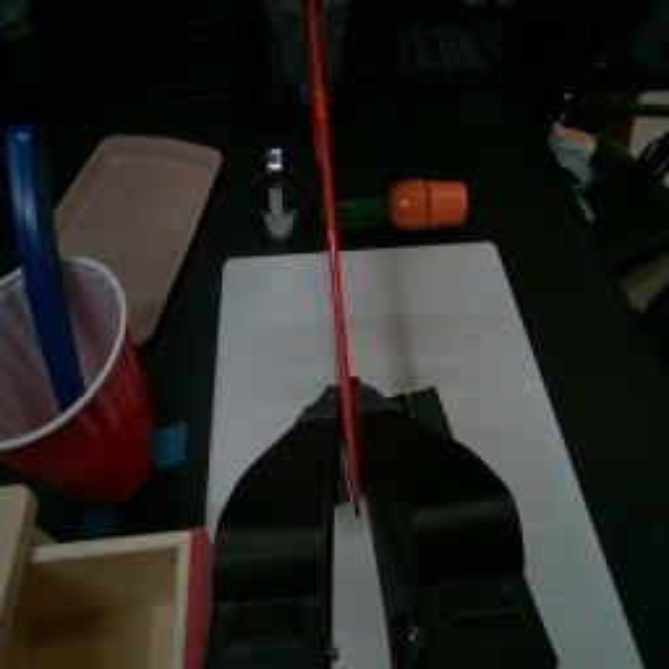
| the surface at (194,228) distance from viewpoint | 343mm |
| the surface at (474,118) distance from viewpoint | 432mm |
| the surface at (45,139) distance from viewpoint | 401mm |
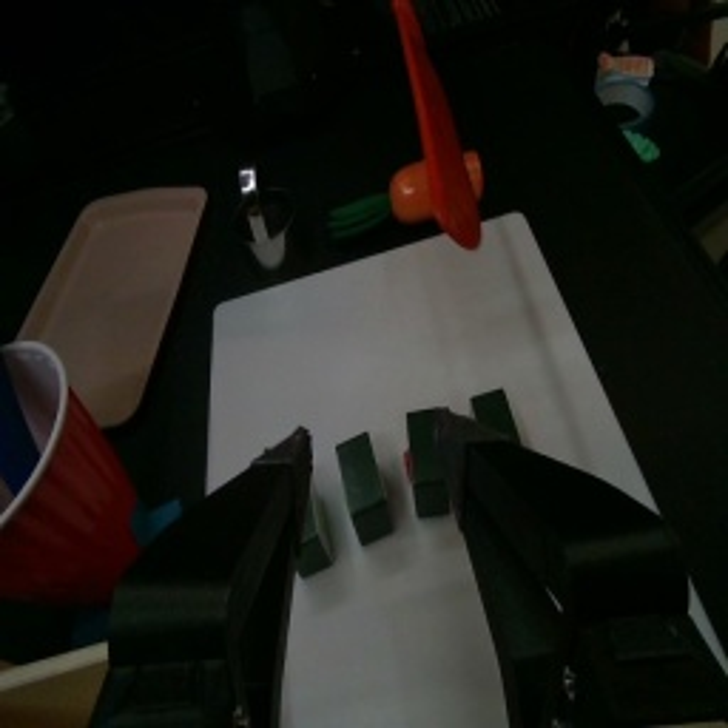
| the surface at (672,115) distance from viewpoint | 512mm |
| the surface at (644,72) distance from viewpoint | 528mm |
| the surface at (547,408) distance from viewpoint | 252mm |
